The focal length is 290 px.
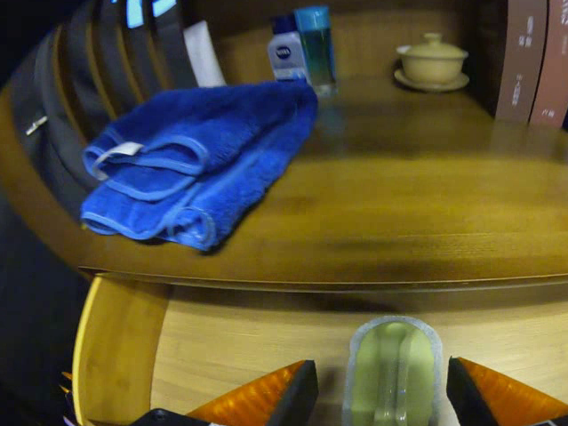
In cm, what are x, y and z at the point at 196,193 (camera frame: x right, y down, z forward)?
(-6.0, -1.6, 19.0)

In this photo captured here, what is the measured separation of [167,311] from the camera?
28.9 cm

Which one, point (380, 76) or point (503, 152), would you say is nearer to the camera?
point (503, 152)

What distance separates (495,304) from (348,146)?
198 millimetres

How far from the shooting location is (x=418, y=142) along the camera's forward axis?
0.208 meters

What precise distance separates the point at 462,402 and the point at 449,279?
0.225ft

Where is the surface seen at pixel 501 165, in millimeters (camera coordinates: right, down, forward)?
(150, -45, 163)

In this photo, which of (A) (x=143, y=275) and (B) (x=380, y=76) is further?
(B) (x=380, y=76)

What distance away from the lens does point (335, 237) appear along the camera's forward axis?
0.159 m

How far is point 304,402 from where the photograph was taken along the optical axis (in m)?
0.105

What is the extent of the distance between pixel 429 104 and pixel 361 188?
0.537ft

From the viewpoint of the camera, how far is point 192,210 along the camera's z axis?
17.2cm

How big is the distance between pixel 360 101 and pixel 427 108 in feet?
0.243

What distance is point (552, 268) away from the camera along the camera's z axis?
9.6cm

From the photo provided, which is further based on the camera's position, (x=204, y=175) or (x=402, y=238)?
(x=204, y=175)

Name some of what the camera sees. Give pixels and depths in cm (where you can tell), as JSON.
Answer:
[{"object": "wooden countertop", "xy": [412, 201], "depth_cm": 16.2}, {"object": "drawer", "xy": [119, 343]}, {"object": "saucer", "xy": [433, 87], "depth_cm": 26.3}, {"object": "folded blue towel", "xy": [199, 161], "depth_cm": 18.3}]

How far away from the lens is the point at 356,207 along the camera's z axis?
172 millimetres

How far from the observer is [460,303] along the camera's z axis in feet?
0.641
